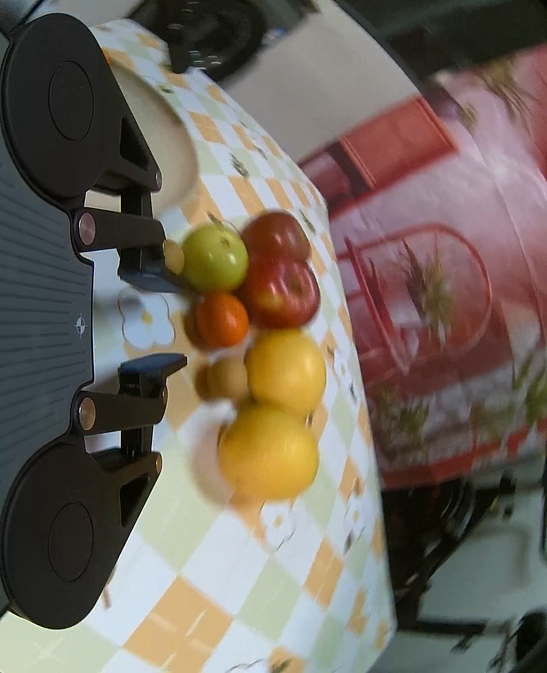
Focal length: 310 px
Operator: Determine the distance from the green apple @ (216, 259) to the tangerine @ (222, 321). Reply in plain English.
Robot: Somewhere around 38 millimetres.
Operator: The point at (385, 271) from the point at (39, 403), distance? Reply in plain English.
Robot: Roughly 913 millimetres in a straight line.
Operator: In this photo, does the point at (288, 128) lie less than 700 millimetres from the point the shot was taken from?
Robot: No
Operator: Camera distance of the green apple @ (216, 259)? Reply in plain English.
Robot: I'd estimate 187 millimetres.
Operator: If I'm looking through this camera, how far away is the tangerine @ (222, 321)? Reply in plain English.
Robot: Its depth is about 188 millimetres.
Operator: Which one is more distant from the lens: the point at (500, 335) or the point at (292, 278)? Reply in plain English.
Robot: The farther one is the point at (500, 335).
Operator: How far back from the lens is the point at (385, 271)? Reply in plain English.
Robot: Approximately 840 millimetres.
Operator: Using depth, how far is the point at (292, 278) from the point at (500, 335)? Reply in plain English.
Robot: Straight line: 866 millimetres.
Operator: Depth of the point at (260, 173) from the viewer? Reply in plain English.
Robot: It's about 411 millimetres away.
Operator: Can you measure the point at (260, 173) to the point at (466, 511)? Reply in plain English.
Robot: Looks like 1218 millimetres.
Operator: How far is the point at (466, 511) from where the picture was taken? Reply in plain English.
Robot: Roughly 774 millimetres.
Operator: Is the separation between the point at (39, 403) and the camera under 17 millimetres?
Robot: No
